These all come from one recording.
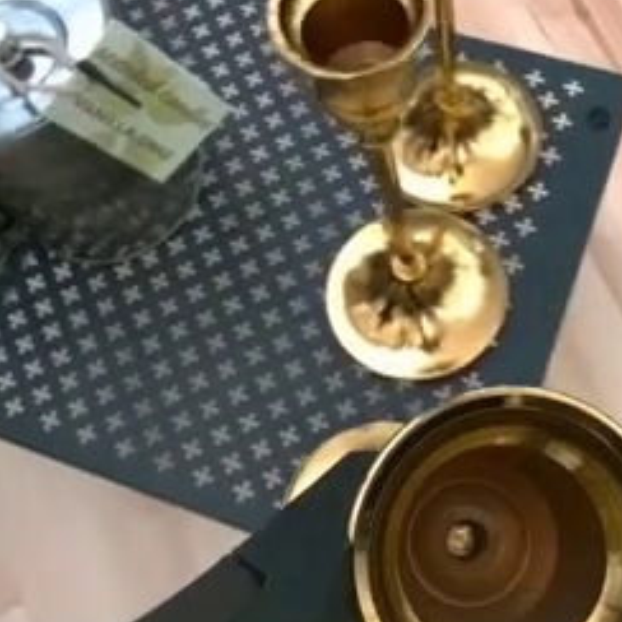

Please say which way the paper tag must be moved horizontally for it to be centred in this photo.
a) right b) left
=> a
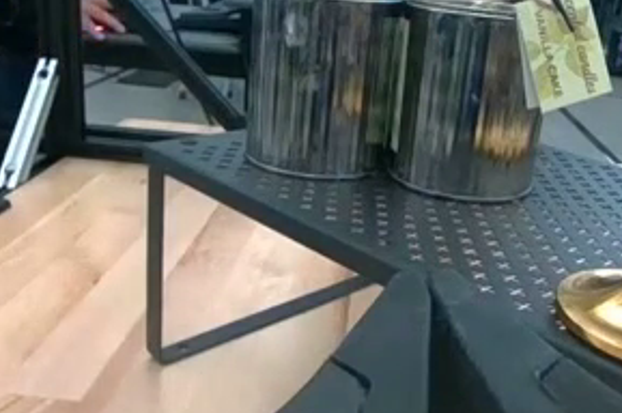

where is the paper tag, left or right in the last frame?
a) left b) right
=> b
